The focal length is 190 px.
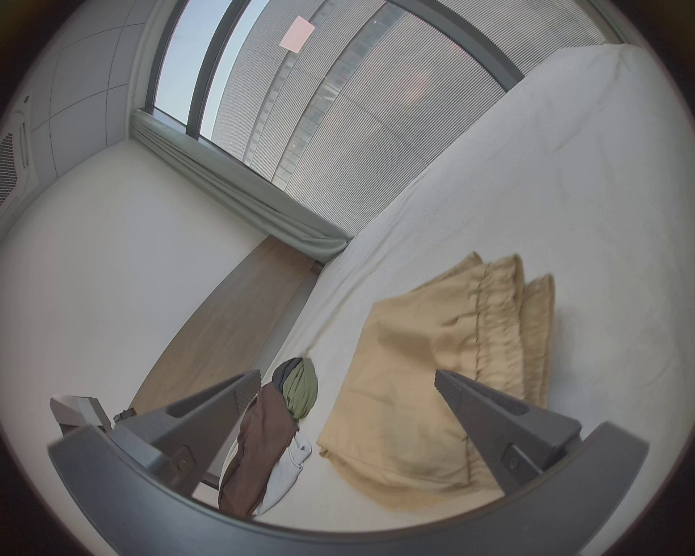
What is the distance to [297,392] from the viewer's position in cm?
36.6

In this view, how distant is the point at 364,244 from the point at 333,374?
0.57 metres

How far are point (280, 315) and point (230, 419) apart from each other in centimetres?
104.5

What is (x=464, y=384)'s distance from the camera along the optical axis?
65mm

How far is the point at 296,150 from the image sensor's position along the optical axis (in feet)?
3.25

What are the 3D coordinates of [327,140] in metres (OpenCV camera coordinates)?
(-0.110, -0.784, 0.913)

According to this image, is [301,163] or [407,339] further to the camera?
[301,163]

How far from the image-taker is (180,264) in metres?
0.87

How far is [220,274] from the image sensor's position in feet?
3.25

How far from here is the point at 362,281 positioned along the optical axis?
544 mm

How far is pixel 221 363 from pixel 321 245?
88.1cm

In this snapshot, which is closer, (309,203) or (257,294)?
(257,294)

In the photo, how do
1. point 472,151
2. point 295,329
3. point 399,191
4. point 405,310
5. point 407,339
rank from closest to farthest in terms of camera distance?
point 407,339 → point 405,310 → point 472,151 → point 295,329 → point 399,191

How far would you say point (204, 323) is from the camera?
2.593 ft

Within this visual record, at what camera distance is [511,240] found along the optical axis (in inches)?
7.06

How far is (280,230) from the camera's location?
119.3 centimetres

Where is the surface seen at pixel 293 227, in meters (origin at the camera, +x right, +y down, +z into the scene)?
(-0.344, -0.334, 1.176)

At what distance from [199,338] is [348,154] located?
1240mm

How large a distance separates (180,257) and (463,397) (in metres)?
1.34

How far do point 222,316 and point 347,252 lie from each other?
2.458 feet

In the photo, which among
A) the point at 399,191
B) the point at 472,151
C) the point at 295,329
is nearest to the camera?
the point at 472,151

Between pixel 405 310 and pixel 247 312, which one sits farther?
pixel 247 312

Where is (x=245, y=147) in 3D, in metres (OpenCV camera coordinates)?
(-0.695, -0.911, 1.035)
